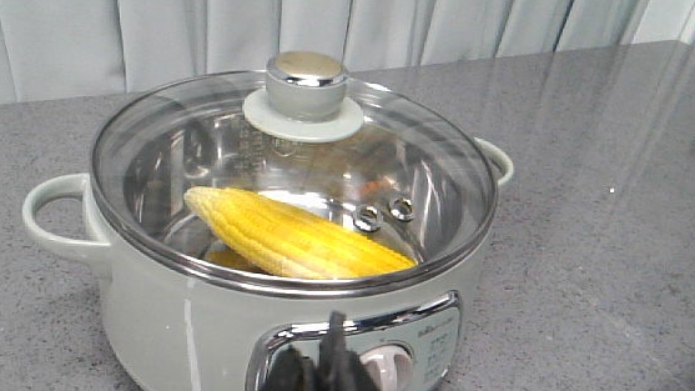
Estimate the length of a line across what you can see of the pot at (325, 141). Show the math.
Actual size: about 22.6 cm
Edge pixels: (92, 154), (456, 341)
Size in pixels = sqrt((456 - 92)^2 + (341 - 154)^2) = 409 px
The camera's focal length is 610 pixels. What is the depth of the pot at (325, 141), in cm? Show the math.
Depth = focal length * actual size / size in pixels = 610 * 22.6 / 409 = 33.7 cm
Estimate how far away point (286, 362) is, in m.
0.12
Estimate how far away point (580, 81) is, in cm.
88.2
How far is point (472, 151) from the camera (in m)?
0.39
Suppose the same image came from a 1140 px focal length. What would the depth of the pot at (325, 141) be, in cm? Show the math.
Depth = focal length * actual size / size in pixels = 1140 * 22.6 / 409 = 63.0 cm
